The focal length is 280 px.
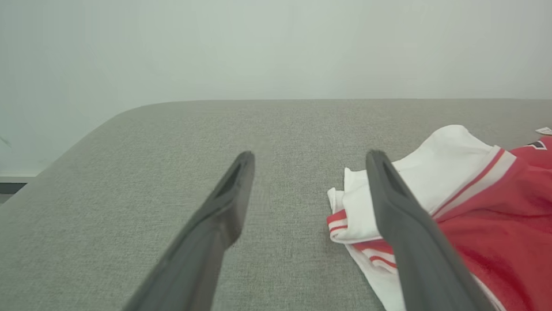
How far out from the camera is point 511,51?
22.00 inches

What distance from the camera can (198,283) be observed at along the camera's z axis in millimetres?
67

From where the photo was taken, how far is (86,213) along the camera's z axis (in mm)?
282

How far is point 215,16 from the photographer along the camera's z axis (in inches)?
23.11

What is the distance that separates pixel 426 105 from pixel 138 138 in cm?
43.5

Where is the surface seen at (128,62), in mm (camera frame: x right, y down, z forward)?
(-330, -209, 651)

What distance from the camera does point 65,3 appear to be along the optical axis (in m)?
0.598

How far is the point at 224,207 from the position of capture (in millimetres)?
83

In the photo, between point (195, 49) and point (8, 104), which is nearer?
point (195, 49)

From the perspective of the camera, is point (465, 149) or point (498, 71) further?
point (498, 71)

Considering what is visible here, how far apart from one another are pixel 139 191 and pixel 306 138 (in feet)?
0.635

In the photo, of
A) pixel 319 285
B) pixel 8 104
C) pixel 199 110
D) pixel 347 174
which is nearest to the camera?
pixel 319 285

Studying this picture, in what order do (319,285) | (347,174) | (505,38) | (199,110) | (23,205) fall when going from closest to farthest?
(319,285), (347,174), (23,205), (199,110), (505,38)

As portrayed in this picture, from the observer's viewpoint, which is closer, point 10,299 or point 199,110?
point 10,299

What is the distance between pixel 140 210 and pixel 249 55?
44.6cm

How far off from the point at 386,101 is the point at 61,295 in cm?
46.8

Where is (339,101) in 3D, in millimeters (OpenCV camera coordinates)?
(107, -91, 459)

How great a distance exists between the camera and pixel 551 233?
18.1cm

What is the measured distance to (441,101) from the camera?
0.445 metres

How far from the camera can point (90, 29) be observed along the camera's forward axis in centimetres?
62.0

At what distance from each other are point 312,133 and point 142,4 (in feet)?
1.593

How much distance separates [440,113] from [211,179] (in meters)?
0.339

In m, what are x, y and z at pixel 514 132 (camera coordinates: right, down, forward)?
(0.318, -0.031, 0.333)
